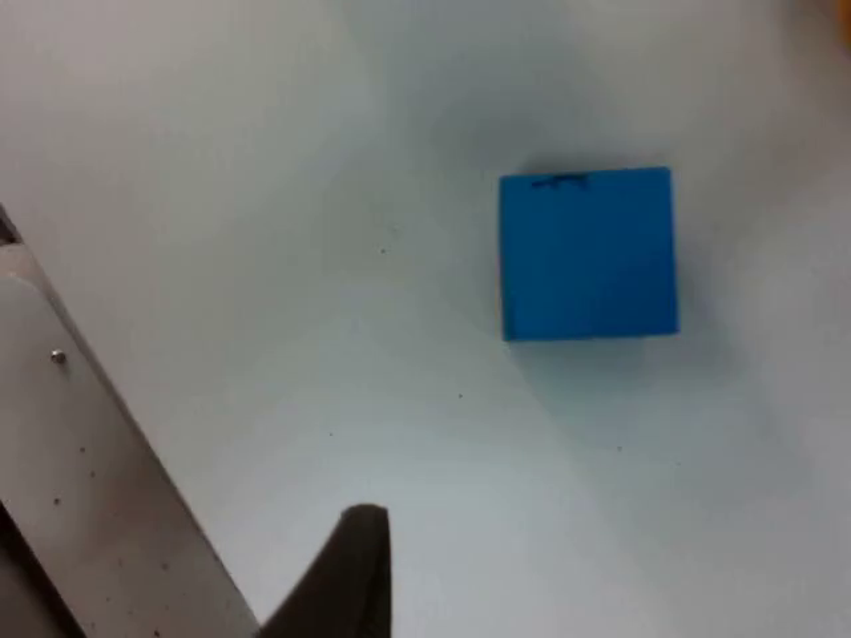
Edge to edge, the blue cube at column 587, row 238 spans 4.8 cm.
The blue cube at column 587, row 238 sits 23.2 cm from the camera.
